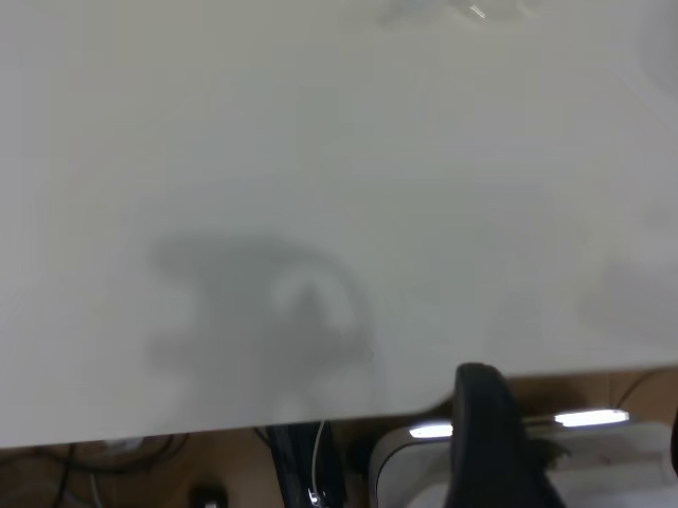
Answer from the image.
Can you tell how far the surface at 504,100 is from the camera?

approximately 529 millimeters

Can you tell how far the surface at 41,116 is from the camera?

approximately 495 millimeters

Can you tell how far the surface at 281,296 is from the camera?

approximately 515 millimeters

Can you tell how far the surface at 247,105 is from the camera?

approximately 510 millimeters

Can you tell how far the surface at 382,92 is from the camera?

approximately 520 millimeters

Can you tell how far the surface at 371,372 is from the camera?

approximately 523 millimeters

Camera-to-surface at 565,95 range?

approximately 534 millimeters

